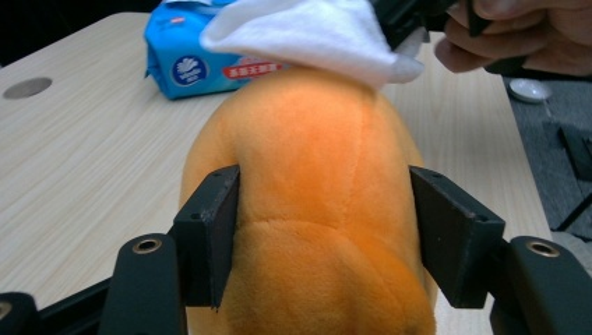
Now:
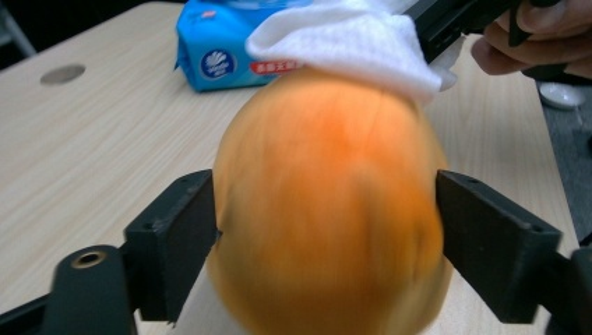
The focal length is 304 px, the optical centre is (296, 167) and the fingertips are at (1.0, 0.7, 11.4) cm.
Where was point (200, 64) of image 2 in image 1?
[171, 71]
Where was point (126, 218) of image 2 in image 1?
[103, 226]
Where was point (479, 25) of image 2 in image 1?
[438, 12]
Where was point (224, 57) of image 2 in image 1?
[195, 64]
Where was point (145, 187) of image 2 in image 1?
[119, 198]
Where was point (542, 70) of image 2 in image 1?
[503, 65]
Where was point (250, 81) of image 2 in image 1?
[224, 86]
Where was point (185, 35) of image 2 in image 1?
[153, 42]
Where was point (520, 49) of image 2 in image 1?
[480, 43]
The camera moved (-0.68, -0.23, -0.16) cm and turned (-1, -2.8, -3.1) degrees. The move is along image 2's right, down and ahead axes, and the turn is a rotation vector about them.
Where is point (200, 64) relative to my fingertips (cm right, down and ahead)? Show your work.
Same point in image 1: (171, 71)
Lens distortion: small
With the camera's turn undone = (171, 71) rotated by (1, 2.8, 3.1) degrees = (193, 61)
Disparity in x = 193 - 200 = -7 px, too small to triangulate
Depth by eye: about 29.5 cm
Right of the camera = (x - centre x) * depth / focal length = (200 - 296) * 29.5 / 304 = -9.3 cm
Down from the camera = (y - centre y) * depth / focal length = (64 - 167) * 29.5 / 304 = -10.0 cm
Offset = (right, down, depth) - fingertips = (-9.3, -10.0, 29.5) - (1.0, 0.7, 11.4) = (-10.3, -10.7, 18.1) cm
Between the fingers? no
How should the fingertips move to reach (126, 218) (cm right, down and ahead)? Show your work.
Same point in image 1: (103, 226)
Lens distortion: small
With the camera's turn undone = (103, 226) rotated by (1, 2.8, 3.1) degrees = (121, 209)
Disparity in y = 209 - 218 = -9 px, too small to triangulate
Depth by eye: about 21.4 cm
Right of the camera = (x - centre x) * depth / focal length = (126 - 296) * 21.4 / 304 = -12.0 cm
Down from the camera = (y - centre y) * depth / focal length = (218 - 167) * 21.4 / 304 = 3.6 cm
Offset = (right, down, depth) - fingertips = (-12.0, 3.6, 21.4) - (1.0, 0.7, 11.4) = (-13.0, 2.9, 10.0) cm
Between the fingers? no
